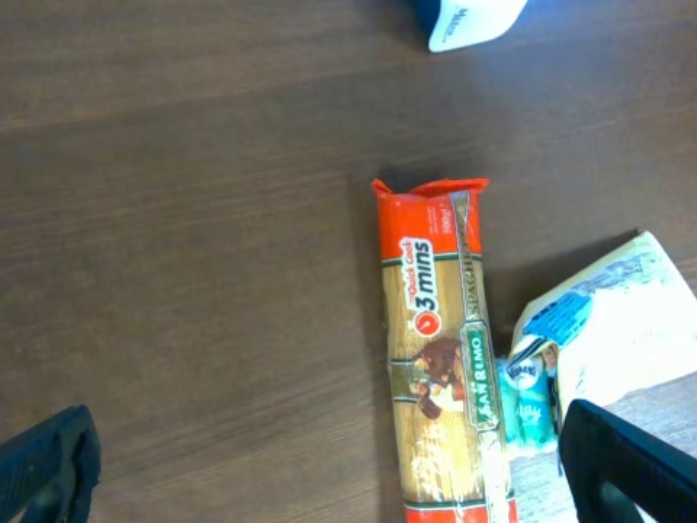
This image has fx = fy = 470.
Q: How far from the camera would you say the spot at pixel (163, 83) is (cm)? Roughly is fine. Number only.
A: 38
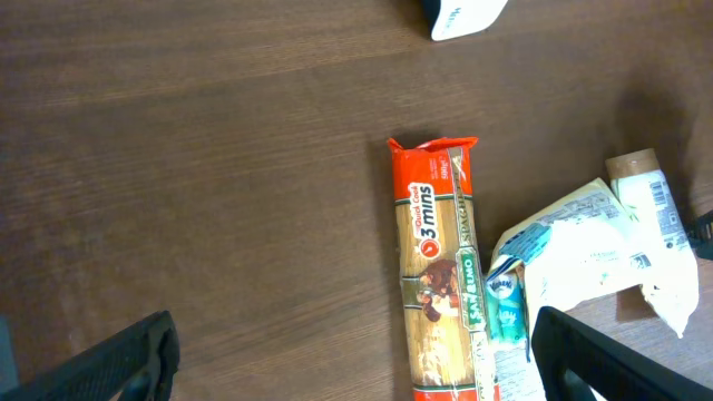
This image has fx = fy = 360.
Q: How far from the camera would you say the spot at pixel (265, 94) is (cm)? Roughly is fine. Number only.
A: 39
